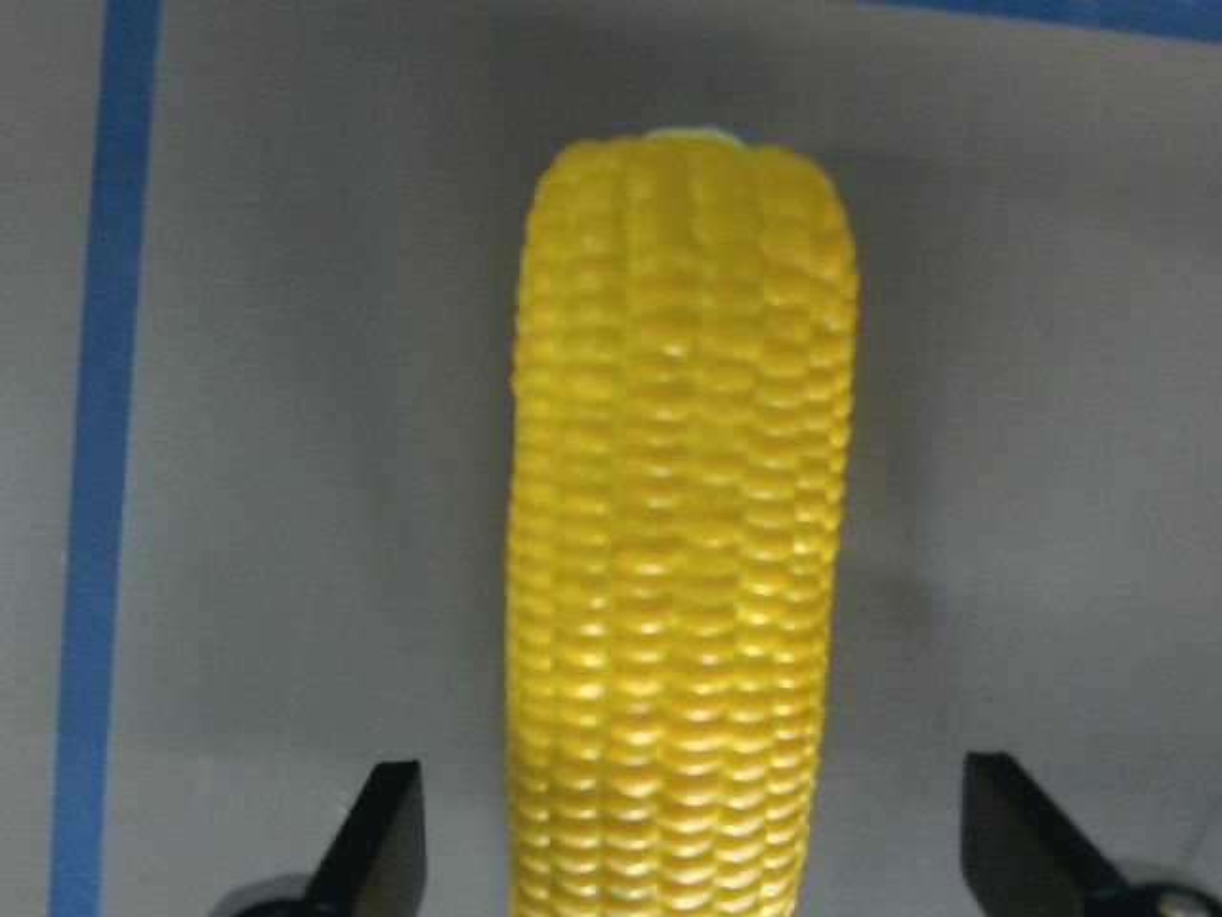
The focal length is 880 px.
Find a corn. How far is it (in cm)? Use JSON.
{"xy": [690, 287], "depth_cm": 11.2}
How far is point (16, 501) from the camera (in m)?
0.161
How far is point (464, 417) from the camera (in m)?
0.158
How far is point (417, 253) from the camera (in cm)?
15.6
